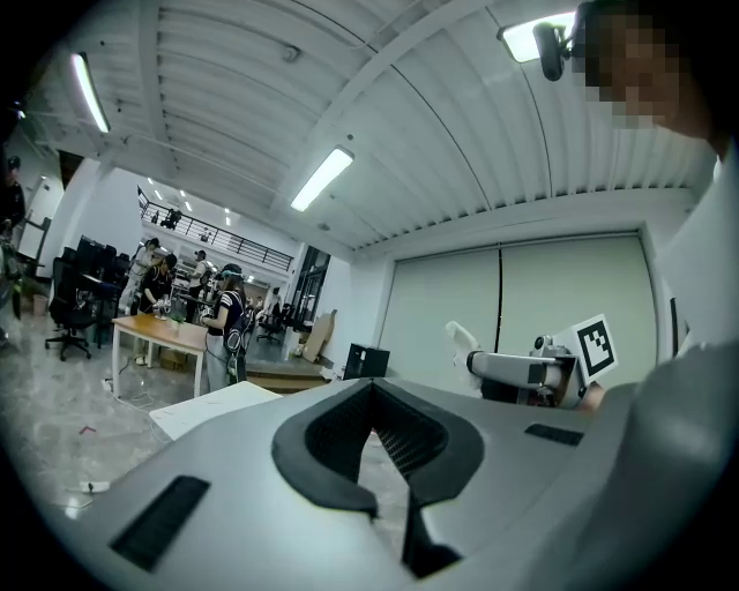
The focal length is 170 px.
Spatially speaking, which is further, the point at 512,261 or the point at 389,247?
the point at 389,247

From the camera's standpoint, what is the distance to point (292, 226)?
299.8 cm

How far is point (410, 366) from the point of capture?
7.965ft

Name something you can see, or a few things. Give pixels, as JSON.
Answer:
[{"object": "table", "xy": [219, 404]}]

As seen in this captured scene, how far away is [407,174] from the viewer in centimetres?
166.5

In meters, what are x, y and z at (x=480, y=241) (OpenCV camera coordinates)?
(1.451, -0.690, 2.040)

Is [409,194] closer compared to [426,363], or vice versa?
[409,194]

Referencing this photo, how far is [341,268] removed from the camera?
13.959 feet

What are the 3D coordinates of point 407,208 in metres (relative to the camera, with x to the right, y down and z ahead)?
(0.490, -1.171, 2.220)

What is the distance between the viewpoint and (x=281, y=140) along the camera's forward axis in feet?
4.49

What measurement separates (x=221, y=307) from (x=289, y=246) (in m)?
6.08

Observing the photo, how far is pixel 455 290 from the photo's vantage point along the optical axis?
228.8 cm

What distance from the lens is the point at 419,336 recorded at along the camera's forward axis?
2.49 metres

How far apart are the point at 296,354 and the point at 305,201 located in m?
3.34

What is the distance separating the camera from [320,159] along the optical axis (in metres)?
1.61

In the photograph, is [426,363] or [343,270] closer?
[426,363]

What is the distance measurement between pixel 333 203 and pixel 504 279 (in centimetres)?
254.1

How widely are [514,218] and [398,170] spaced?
1.43 meters
